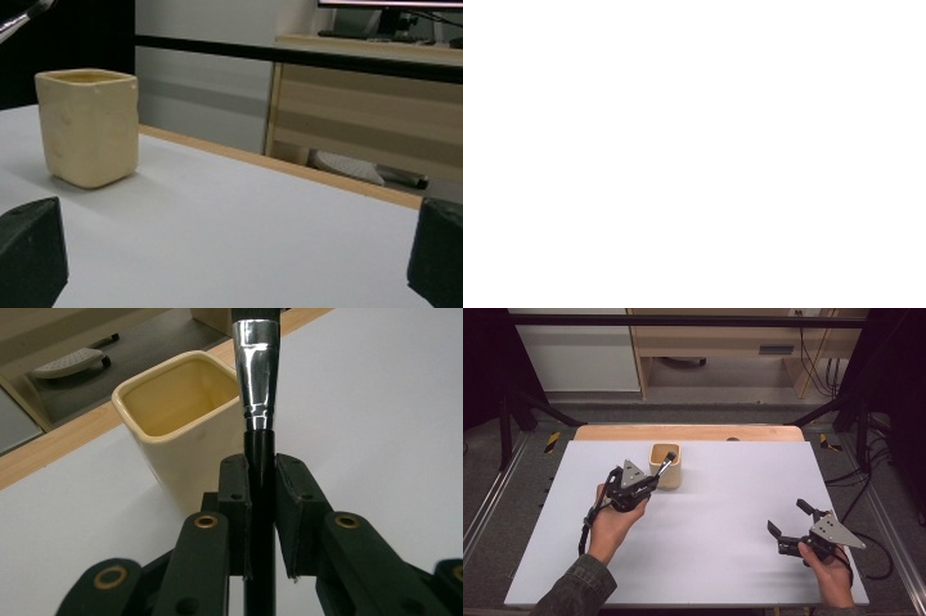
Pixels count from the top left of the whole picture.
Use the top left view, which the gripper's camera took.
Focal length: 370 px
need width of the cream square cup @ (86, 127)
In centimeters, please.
About 9.7 centimeters, judging by the image.

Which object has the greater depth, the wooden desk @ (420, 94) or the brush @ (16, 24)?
The farther one is the wooden desk.

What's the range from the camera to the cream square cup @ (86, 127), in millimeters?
Close to 349 millimeters.

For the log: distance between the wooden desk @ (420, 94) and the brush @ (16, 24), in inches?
I'd say 52.1 inches.

